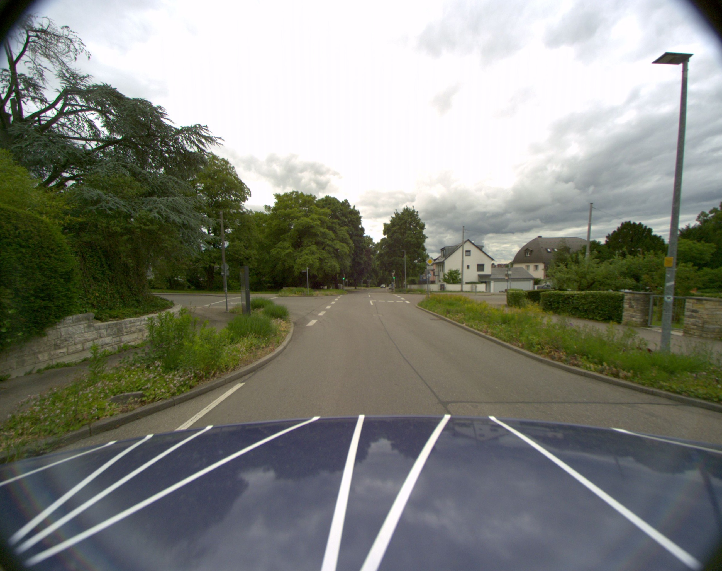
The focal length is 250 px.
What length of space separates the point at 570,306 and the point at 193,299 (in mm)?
26411

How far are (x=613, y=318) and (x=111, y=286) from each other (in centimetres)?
1728

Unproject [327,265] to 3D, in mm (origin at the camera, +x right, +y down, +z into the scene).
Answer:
(-4814, -3127, 34777)

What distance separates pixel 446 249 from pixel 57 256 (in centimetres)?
4841

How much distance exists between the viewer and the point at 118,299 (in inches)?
307

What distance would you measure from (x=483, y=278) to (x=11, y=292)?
47114 millimetres

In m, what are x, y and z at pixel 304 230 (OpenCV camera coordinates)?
(-8.95, -8.76, 38.78)

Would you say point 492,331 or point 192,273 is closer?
point 492,331

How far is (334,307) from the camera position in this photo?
1719cm

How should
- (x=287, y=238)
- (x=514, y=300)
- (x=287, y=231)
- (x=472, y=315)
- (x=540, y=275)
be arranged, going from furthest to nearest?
(x=540, y=275)
(x=287, y=231)
(x=287, y=238)
(x=514, y=300)
(x=472, y=315)

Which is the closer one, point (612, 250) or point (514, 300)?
point (514, 300)

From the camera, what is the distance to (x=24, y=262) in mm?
4148

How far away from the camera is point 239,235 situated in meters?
31.1

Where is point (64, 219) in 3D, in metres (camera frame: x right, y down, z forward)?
(-7.57, -1.75, 6.43)

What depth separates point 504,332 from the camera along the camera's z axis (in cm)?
755

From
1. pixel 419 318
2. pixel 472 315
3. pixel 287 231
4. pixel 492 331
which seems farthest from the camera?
pixel 287 231

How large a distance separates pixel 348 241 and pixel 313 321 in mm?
29894

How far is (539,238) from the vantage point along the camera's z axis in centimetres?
5267

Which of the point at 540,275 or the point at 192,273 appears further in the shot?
the point at 540,275

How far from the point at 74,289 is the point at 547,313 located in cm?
1751

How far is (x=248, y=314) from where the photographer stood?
38.9ft

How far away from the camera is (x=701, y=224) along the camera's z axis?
4547 centimetres

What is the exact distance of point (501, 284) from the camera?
43.0 m
